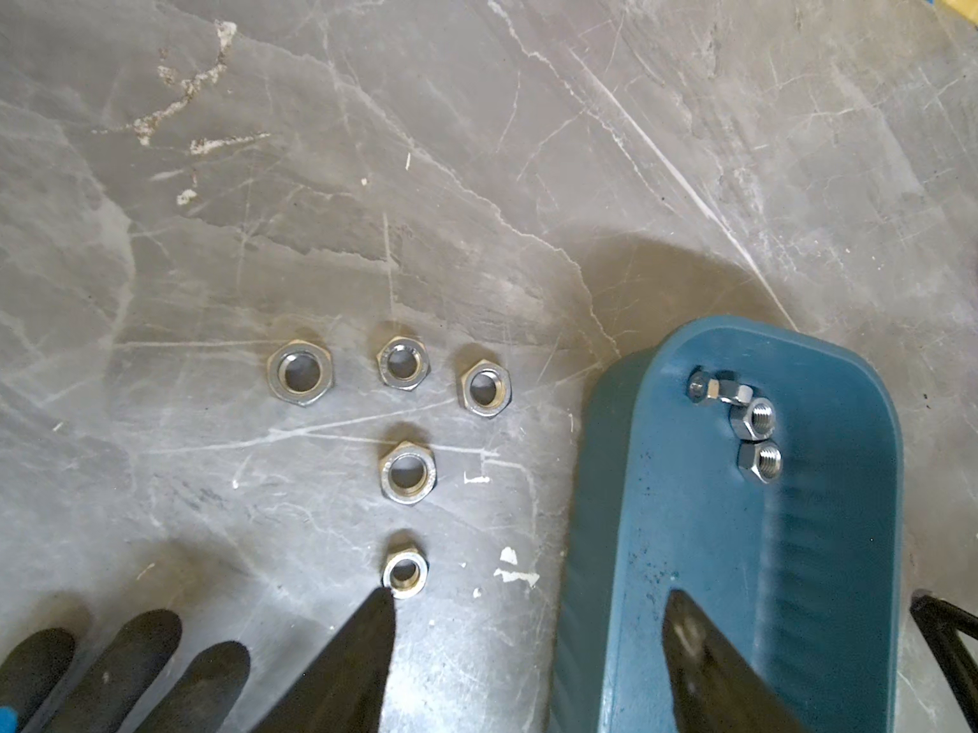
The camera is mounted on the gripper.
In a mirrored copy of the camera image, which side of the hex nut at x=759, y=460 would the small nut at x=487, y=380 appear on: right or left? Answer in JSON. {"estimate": "right"}
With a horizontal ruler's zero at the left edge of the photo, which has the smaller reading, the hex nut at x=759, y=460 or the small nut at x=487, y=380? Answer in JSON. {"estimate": "the small nut"}
